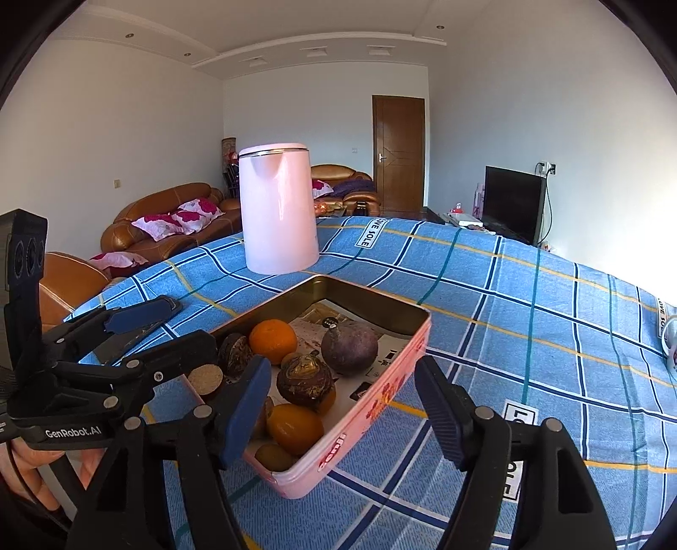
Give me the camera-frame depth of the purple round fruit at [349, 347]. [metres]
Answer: 0.209 metres.
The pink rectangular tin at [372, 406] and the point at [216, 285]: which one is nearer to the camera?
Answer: The pink rectangular tin at [372, 406].
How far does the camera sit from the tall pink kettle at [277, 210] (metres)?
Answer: 0.389 metres.
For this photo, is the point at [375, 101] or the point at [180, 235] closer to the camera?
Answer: The point at [180, 235].
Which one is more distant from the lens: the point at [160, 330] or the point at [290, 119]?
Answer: The point at [290, 119].
